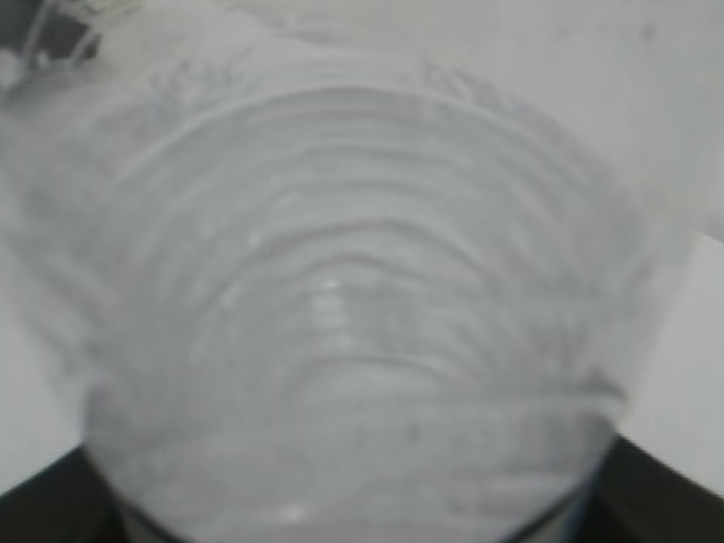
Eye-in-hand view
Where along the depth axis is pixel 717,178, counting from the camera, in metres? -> roughly 0.364 metres
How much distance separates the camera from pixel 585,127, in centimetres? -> roughly 39.7 centimetres
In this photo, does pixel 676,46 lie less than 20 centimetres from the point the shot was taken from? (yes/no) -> no
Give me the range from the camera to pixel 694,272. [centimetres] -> roughly 35.6 centimetres
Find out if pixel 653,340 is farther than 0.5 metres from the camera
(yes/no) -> no
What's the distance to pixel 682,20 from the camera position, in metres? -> roughly 0.329 metres
